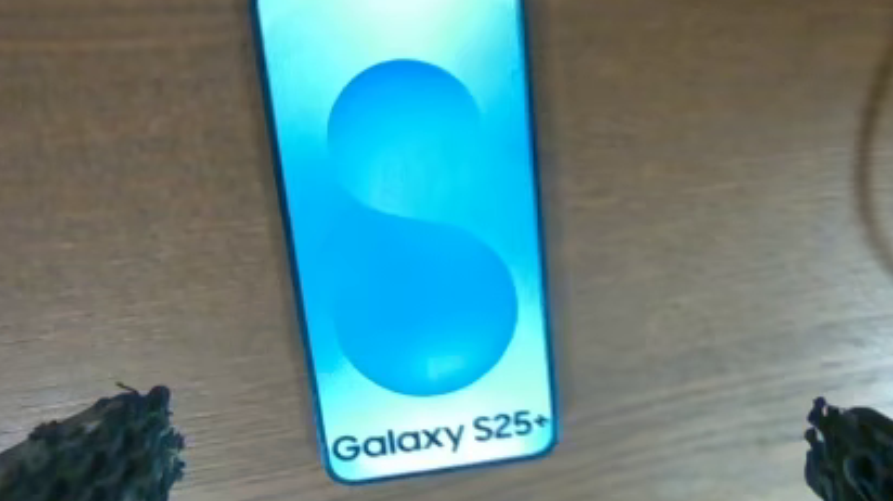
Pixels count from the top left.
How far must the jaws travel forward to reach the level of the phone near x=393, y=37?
127 millimeters

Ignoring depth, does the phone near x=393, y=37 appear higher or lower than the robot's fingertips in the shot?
higher

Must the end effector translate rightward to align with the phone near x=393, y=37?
no

